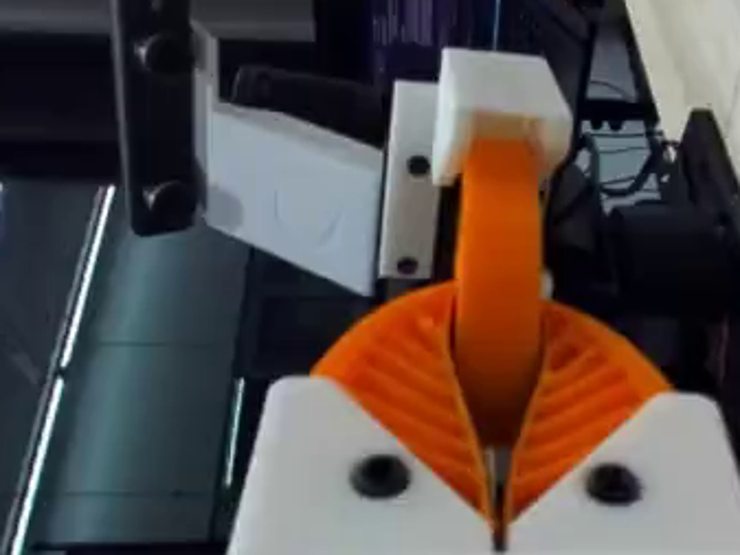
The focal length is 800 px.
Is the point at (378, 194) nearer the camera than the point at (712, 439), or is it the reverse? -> the point at (712, 439)
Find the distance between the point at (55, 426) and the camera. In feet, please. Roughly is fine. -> approximately 11 feet
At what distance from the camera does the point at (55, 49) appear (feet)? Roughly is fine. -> approximately 11 feet
